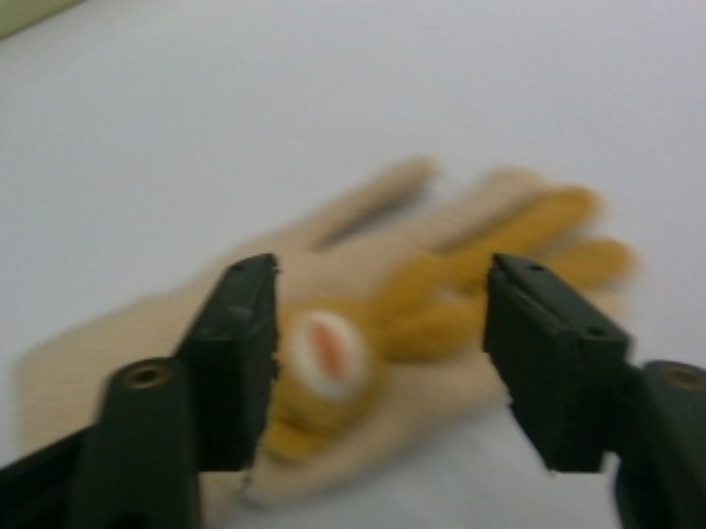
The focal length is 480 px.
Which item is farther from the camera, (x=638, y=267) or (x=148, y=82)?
(x=148, y=82)

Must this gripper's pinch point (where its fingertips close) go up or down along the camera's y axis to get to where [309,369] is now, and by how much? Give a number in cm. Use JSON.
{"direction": "down", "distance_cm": 2.0}

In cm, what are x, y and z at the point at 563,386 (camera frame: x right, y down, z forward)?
(3.1, 1.8, 7.2)

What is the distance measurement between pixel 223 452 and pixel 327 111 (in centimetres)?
18.4

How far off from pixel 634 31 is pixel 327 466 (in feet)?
0.860

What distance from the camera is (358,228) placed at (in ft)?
0.622

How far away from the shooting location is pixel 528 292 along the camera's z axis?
8.6cm

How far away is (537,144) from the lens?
0.210 metres

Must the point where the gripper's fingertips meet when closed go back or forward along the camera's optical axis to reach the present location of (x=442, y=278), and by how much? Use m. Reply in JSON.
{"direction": "forward", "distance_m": 0.046}

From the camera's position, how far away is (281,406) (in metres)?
0.134

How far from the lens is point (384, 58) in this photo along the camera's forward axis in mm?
247

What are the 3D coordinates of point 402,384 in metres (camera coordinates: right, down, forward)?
(0.015, 0.036, 0.142)

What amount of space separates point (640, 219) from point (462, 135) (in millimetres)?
79

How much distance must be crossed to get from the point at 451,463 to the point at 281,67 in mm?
203

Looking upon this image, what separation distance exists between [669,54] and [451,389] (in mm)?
215

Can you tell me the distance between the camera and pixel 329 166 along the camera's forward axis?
20.7 cm

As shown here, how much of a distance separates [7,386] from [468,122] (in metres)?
0.209

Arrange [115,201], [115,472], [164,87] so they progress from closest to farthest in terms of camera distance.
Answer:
[115,472] < [115,201] < [164,87]

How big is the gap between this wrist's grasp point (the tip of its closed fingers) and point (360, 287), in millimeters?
48

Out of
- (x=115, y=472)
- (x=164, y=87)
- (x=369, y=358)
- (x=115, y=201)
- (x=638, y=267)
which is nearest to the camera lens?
(x=115, y=472)

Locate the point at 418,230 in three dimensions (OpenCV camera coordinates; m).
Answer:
(0.024, -0.013, 0.177)

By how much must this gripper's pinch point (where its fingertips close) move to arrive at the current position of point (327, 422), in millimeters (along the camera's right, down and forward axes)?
(-13, 35, 21)

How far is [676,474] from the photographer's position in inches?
2.15

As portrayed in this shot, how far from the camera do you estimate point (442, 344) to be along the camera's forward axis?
0.141m

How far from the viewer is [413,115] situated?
223mm

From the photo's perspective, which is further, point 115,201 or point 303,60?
point 303,60

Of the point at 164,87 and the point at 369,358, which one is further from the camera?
the point at 164,87
